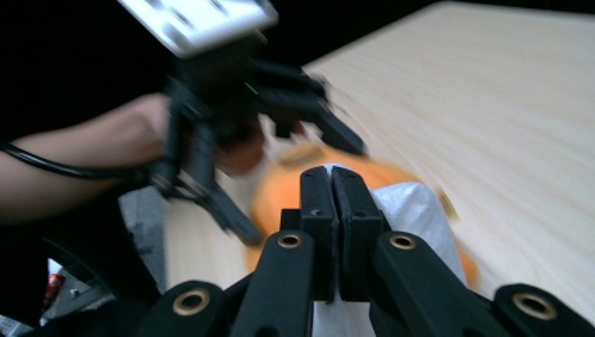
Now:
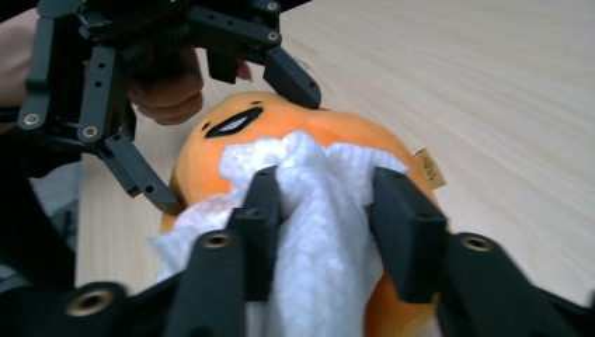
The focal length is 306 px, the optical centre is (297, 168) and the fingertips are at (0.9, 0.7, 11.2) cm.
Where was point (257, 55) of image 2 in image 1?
[310, 118]
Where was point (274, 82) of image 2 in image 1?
[323, 135]
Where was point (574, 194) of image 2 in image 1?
[580, 229]
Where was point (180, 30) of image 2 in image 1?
[254, 106]
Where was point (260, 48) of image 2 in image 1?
[313, 113]
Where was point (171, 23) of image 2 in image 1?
[248, 102]
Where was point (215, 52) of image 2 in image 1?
[275, 116]
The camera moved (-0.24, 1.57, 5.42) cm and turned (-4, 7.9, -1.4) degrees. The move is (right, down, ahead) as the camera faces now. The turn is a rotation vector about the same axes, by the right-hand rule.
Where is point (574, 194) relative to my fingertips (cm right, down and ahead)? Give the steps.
Match in image 1: (580, 229)
Lens distortion: small
Corrected for the turn = (580, 229) rotated by (4, -7.9, 1.4) degrees = (507, 207)
Shift in x = 507 - 574 = -67 px
Pixels from centre = 507 - 297 = 210 px
Depth = (focal length * move right - pixels from centre * move ahead) / shift = (306 * (-0.24) - 210 * 5.42) / (-67) = (-73.44 - 1138.2) / (-67) = -1211.64 / (-67) = 18.1 cm
Right of the camera ~ 16.6 cm
Down from the camera ~ 1.6 cm
From the fingertips = (right, down, depth) - fingertips = (16.6, 1.6, 18.1) - (0.9, 0.7, 11.2) = (15.7, 0.9, 6.9) cm
Is that point where the fingertips would close? no
